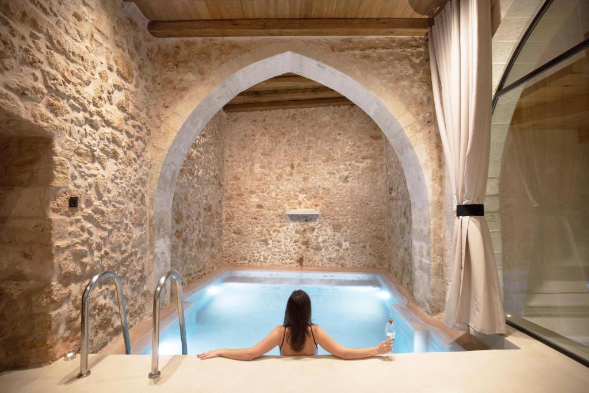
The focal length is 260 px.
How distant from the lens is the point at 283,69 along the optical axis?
10.4ft

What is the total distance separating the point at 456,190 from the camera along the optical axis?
7.00ft

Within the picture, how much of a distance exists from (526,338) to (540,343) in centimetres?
8

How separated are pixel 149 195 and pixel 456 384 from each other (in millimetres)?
2925

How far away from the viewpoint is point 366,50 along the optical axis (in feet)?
9.50

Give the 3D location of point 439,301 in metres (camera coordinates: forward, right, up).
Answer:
(2.68, 1.49, -1.09)

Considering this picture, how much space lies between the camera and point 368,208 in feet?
17.6

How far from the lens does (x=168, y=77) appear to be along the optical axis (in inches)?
114

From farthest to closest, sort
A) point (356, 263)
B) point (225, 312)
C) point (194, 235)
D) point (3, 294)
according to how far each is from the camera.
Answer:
point (356, 263)
point (194, 235)
point (225, 312)
point (3, 294)

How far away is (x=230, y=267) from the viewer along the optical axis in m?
5.32

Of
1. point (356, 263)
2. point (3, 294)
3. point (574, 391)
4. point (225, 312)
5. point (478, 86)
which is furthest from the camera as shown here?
point (356, 263)

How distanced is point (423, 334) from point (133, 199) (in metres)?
2.99

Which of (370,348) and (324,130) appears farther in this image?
(324,130)

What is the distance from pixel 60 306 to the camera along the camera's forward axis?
5.47ft

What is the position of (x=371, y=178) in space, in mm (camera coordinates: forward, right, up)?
(5383, 1589, 369)

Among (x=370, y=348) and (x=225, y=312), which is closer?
(x=370, y=348)

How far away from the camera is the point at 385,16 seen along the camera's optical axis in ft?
8.80

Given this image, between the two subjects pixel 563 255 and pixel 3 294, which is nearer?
pixel 3 294

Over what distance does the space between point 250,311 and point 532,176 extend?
11.3ft

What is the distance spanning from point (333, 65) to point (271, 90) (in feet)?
7.59

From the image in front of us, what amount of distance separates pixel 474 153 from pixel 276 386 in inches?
80.7

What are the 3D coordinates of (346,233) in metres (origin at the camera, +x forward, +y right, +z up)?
(5.41, 1.08, -0.77)

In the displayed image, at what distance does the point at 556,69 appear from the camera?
74.3 inches
